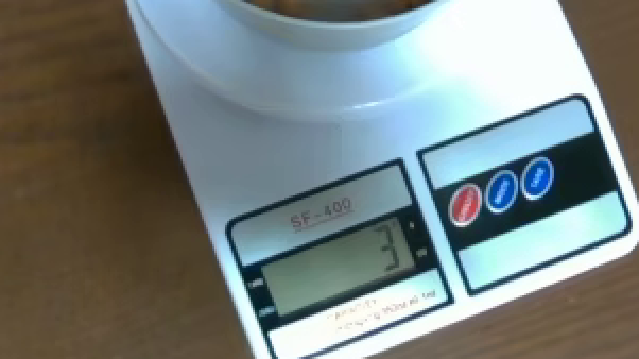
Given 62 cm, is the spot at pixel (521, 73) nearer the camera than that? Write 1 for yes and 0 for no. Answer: 1
